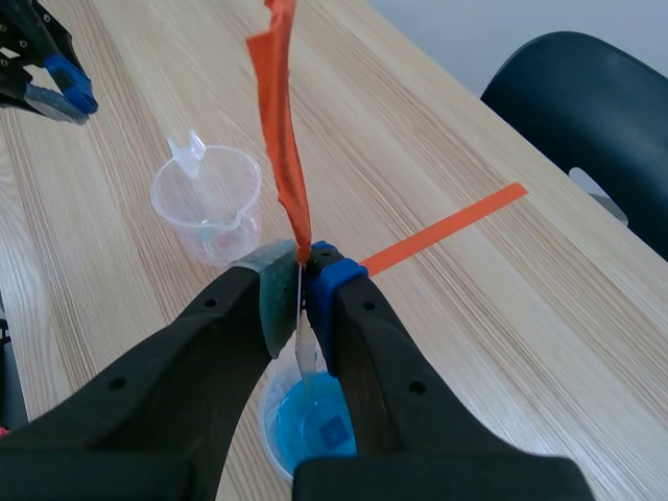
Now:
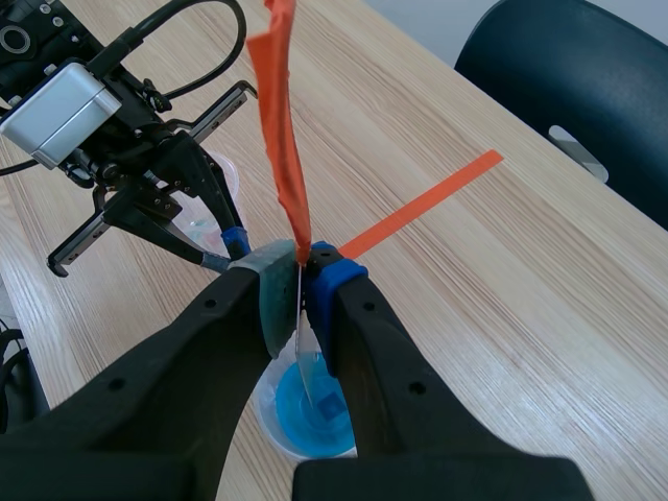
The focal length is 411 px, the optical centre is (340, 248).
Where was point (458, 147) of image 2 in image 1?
[483, 177]
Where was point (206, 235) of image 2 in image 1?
[216, 236]
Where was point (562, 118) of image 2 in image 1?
[583, 160]
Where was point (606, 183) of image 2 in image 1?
[629, 227]
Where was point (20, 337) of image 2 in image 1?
[6, 327]
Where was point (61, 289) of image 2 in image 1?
[54, 276]
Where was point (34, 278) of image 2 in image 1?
[28, 261]
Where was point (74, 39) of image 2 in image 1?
moved
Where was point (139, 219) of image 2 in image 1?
moved
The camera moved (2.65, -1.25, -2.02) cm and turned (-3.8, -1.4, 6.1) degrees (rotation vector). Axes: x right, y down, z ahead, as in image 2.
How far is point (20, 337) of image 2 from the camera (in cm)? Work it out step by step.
In image 1: (6, 327)
Lens distortion: too large to triangulate
Depth ≈ 42.0 cm
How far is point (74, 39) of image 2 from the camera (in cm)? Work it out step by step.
In image 1: it moved, so can't triangulate
Depth ≈ 23.1 cm
